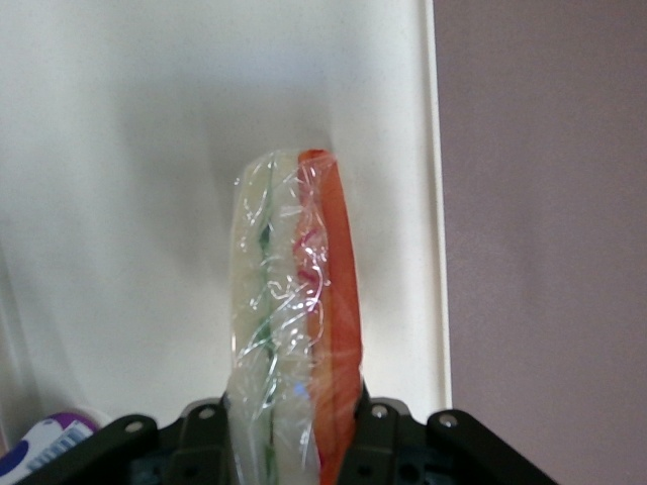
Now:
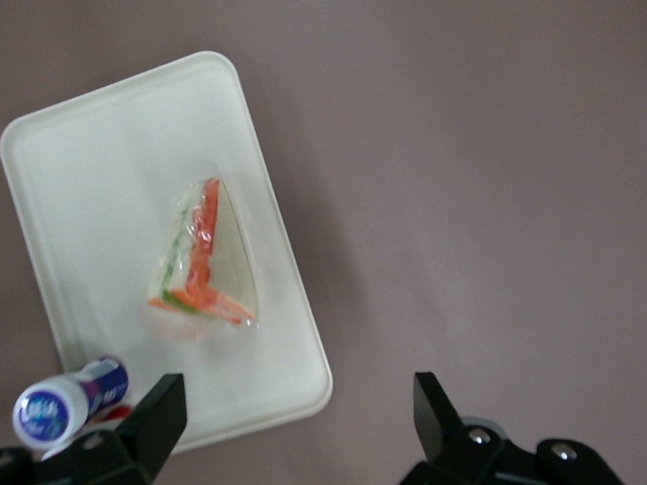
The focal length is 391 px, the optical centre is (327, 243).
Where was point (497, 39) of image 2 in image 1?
out of view
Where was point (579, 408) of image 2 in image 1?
out of view
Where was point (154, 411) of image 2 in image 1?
on the gripper
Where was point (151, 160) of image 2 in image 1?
[199, 80]
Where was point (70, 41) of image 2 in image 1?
out of view
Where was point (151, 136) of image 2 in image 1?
[206, 30]
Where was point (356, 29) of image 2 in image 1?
out of view
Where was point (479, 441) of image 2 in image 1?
on the gripper
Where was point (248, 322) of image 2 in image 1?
hidden
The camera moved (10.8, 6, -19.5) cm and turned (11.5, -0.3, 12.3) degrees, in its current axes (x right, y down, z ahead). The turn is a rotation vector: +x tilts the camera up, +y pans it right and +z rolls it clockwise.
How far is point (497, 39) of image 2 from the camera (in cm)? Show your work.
In image 1: out of view, so can't triangulate
Estimated depth ≈ 38.2 cm
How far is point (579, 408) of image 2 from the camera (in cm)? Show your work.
In image 1: out of view, so can't triangulate
Estimated depth ≈ 37.6 cm
